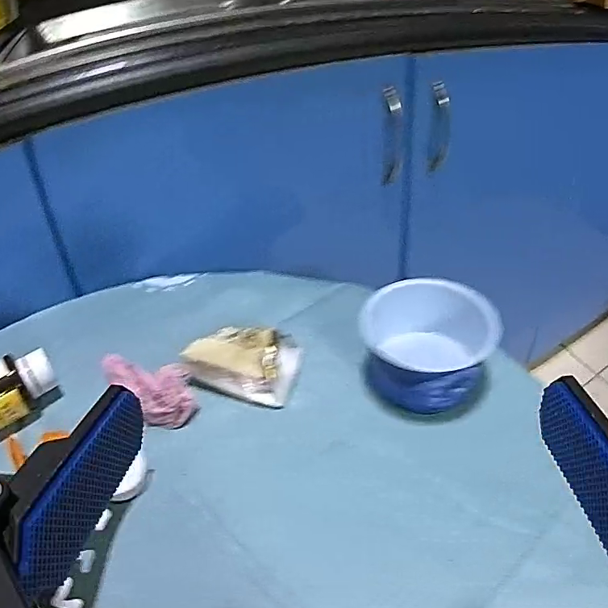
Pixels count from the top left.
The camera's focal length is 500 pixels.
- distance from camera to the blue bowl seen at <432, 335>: 338 mm
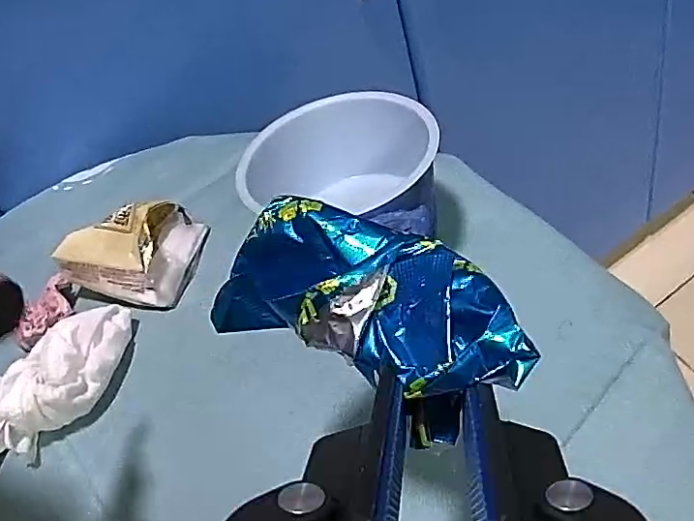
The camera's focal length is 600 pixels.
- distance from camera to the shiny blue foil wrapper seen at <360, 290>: 126 mm
